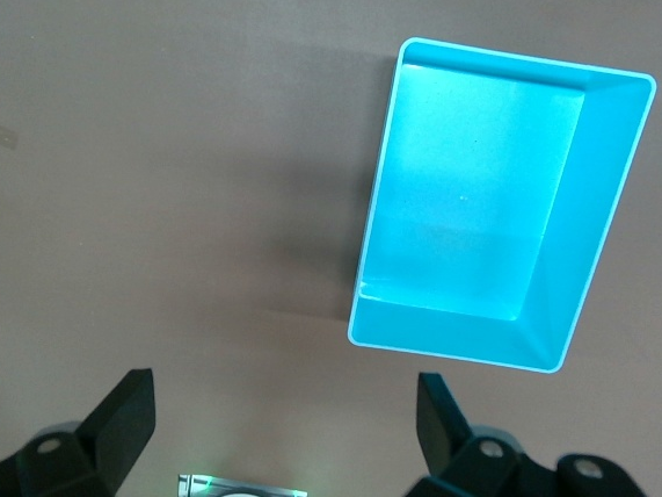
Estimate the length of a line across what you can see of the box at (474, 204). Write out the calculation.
Real span: about 24.8 cm
Edge pixels: (375, 186), (608, 229)
Span in the image = sqrt((608 - 375)^2 + (229 - 186)^2) = 237 px
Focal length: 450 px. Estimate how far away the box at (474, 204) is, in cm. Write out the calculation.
Distance from the camera = focal length * real span / span in the image = 450 * 24.8 / 237 = 47.1 cm
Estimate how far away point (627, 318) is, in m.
0.581
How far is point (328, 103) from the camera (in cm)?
52.0
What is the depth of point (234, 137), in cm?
53.5
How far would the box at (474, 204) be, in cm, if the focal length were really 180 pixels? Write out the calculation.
Distance from the camera = focal length * real span / span in the image = 180 * 24.8 / 237 = 18.8 cm
